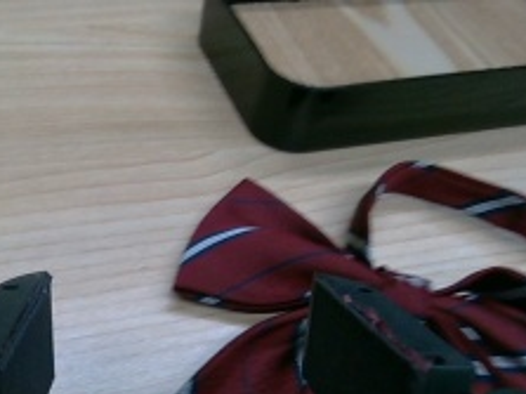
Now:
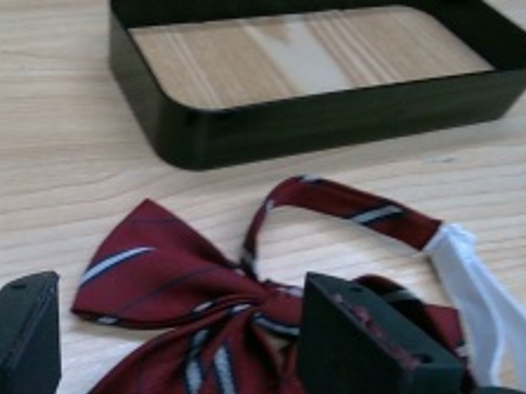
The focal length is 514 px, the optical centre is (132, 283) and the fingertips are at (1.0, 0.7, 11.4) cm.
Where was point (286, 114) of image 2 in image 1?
[390, 97]
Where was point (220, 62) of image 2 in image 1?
[317, 42]
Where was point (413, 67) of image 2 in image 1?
[525, 53]
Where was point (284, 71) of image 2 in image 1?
[384, 53]
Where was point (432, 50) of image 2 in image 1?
out of view
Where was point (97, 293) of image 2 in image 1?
[199, 273]
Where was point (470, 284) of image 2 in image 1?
out of view
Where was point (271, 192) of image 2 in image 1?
[380, 177]
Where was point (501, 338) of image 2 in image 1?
out of view
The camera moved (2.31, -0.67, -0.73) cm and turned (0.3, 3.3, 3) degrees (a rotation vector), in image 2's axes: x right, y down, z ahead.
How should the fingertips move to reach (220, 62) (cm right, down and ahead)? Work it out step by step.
Same point in image 1: (317, 42)
Lens distortion: small
Corrected for the turn = (317, 42) rotated by (-0.3, -3.3, -3) degrees = (271, 41)
Shift in x = 271 - 220 = 51 px
Pixels from centre = 271 - 132 = 139 px
Depth = (focal length * move right - pixels from centre * move ahead) / shift = (514 * 2.31 - 139 * (-0.73)) / 51 = (1187.34 - (-101.47)) / 51 = 1288.81 / 51 = 25.3 cm
Right of the camera = (x - centre x) * depth / focal length = (220 - 132) * 25.3 / 514 = 4.3 cm
Down from the camera = (y - centre y) * depth / focal length = (62 - 283) * 25.3 / 514 = -10.9 cm
From the fingertips = (right, down, depth) - fingertips = (4.3, -10.9, 25.3) - (1.0, 0.7, 11.4) = (3.3, -11.6, 13.9) cm
Between the fingers? no
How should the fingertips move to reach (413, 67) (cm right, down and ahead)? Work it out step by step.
Same point in image 1: (525, 53)
Lens distortion: small
Corrected for the turn = (525, 53) rotated by (-0.3, -3.3, -3) degrees = (467, 47)
Shift in x = 467 - 413 = 54 px
Pixels from centre = 467 - 132 = 335 px
Depth = (focal length * move right - pixels from centre * move ahead) / shift = (514 * 2.31 - 335 * (-0.73)) / 54 = (1187.34 - (-244.55)) / 54 = 1431.89 / 54 = 26.5 cm
Right of the camera ≈ 14.7 cm
Down from the camera ≈ -11.3 cm
From the fingertips = (right, down, depth) - fingertips = (14.7, -11.3, 26.5) - (1.0, 0.7, 11.4) = (13.7, -12.0, 15.1) cm
Between the fingers? no
